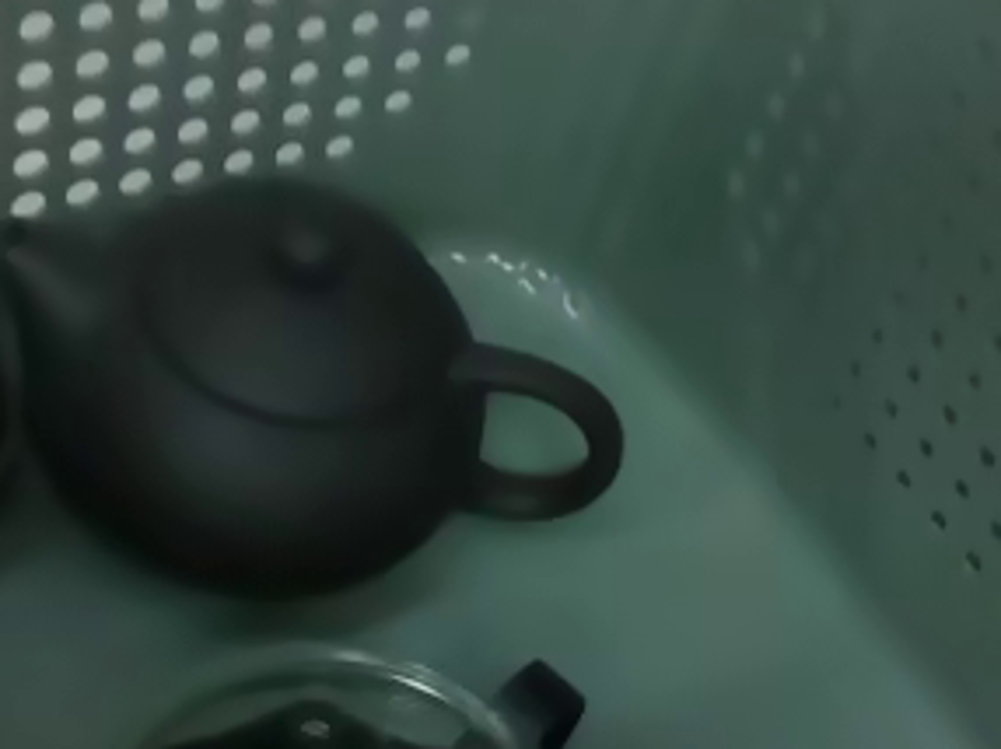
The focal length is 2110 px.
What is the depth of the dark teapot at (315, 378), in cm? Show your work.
True size ~ 7.3 cm
Opposite edges: (275, 179), (356, 577)
Size in the image = sqrt((356 - 275)**2 + (577 - 179)**2) = 406 px
Distance = focal length * true size / size in the image = 2110 * 7.3 / 406 = 37.9 cm
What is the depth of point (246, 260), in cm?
36.2
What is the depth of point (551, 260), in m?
0.453
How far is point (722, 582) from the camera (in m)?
0.420
